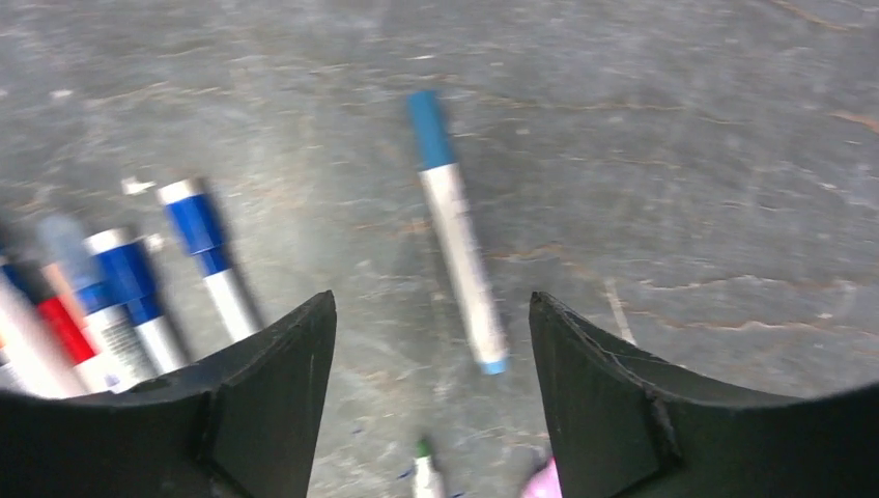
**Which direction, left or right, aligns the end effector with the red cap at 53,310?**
For the red cap at 53,310, it's left.

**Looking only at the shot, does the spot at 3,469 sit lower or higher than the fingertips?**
In the shot, the spot at 3,469 appears lower than the fingertips.

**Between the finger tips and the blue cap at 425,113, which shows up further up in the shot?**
In the shot, the blue cap at 425,113 appears further up.

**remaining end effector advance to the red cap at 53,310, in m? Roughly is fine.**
About 0.02 m.

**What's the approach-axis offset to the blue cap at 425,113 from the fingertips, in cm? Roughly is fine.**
Something like 8 cm.

